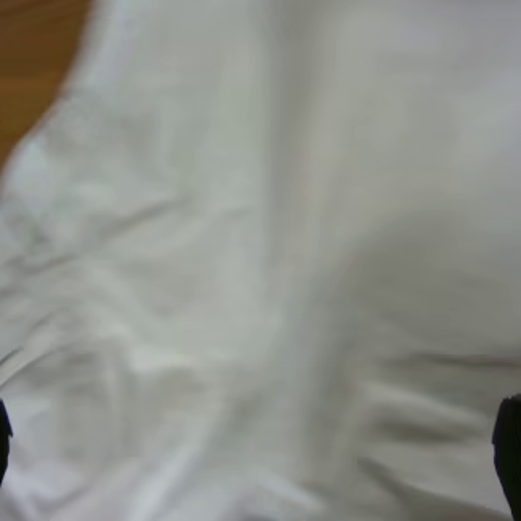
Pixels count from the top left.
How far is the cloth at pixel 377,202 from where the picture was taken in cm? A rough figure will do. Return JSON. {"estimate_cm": 26}
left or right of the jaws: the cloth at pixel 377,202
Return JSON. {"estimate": "right"}
